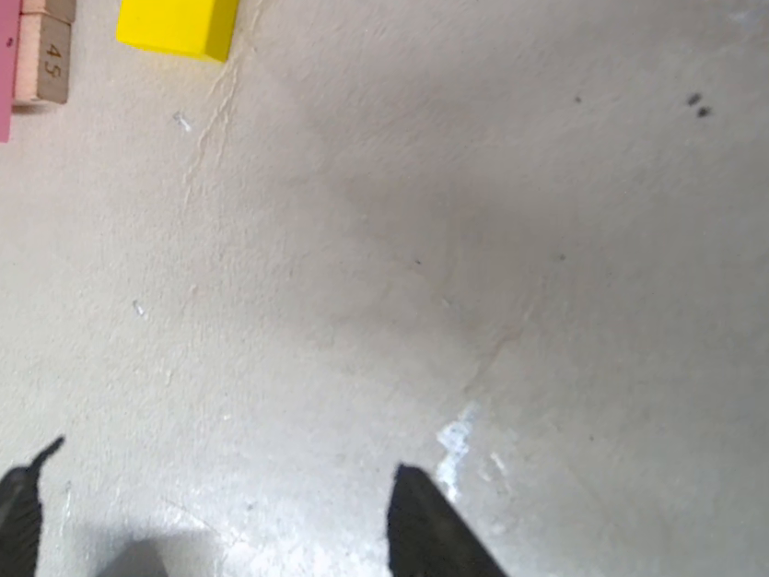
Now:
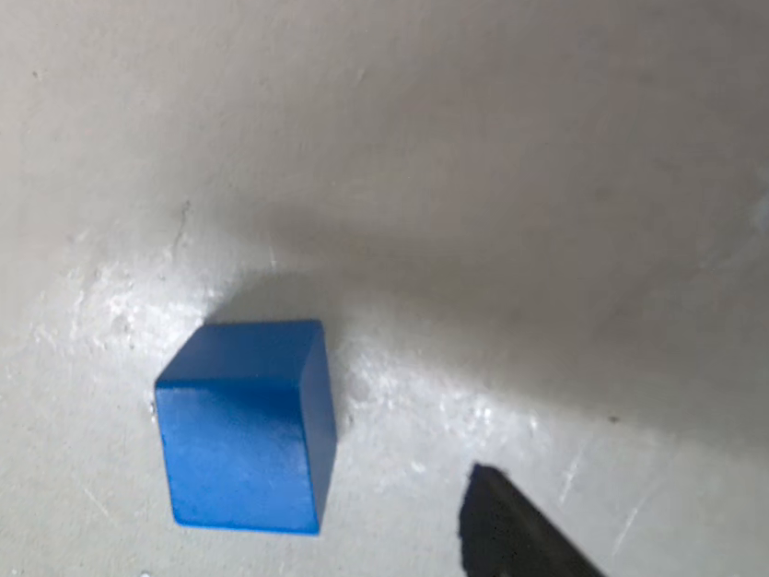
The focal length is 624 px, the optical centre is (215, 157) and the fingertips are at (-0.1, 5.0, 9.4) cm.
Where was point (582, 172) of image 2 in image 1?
[324, 441]
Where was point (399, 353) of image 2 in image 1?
out of view
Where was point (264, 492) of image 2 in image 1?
out of view
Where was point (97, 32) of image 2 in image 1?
[2, 352]
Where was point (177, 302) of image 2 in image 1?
[68, 569]
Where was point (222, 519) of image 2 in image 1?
out of view
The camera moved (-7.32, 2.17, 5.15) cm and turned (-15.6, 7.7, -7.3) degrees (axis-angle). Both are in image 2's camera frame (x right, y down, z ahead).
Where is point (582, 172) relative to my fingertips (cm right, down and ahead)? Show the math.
Same point in image 1: (324, 441)
Lens distortion: small
Corrected for the turn = (324, 441) rotated by (15.6, -7.7, 7.3) degrees = (210, 258)
Shift in x = 210 − 582 = -372 px
Pixels from centre = 210 − 215 = -5 px
Depth = (focal length × move right − pixels from centre × move ahead) / shift = (624 × (-7.32) − (-5) × 5.15) / (-372) = (-4567.68 − (-25.75)) / (-372) = -4541.93 / (-372) = 12.2 cm
Right of the camera = (x − centre x) × depth / focal length = (582 − 215) × 12.2 / 624 = 7.2 cm
Down from the camera = (y − centre y) × depth / focal length = (172 − 157) × 12.2 / 624 = 0.3 cm
From the fingertips = (right, down, depth) − fingertips = (7.2, 0.3, 12.2) − (-0.1, 5.0, 9.4) = (7.3, -4.7, 2.8) cm
Between the fingers? no
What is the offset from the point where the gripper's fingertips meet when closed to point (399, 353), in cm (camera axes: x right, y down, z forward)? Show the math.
Same point in image 1: out of view, so can't triangulate
Depth by eye ≈ 13.8 cm
Right of the camera ≈ 4.1 cm
Down from the camera ≈ 4.1 cm
From the fingertips = (right, down, depth) − fingertips = (4.1, 4.1, 13.8) − (-0.1, 5.0, 9.4) = (4.2, -0.9, 4.4) cm
Between the fingers? no
